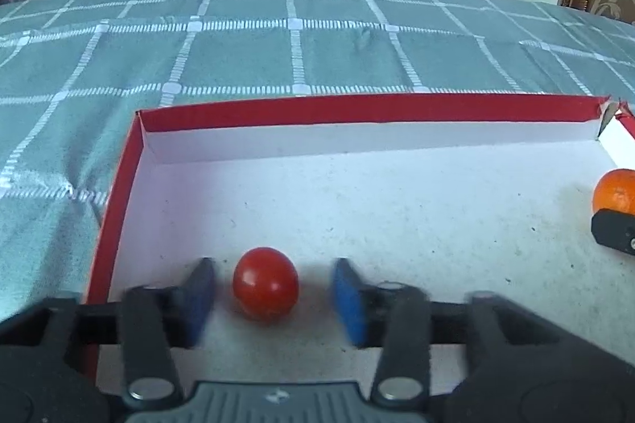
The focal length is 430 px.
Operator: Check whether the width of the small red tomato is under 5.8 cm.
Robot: yes
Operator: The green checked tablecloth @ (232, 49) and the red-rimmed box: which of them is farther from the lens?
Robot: the green checked tablecloth
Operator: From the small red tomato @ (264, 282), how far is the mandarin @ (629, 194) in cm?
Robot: 19 cm
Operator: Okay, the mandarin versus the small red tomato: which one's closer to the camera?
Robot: the small red tomato
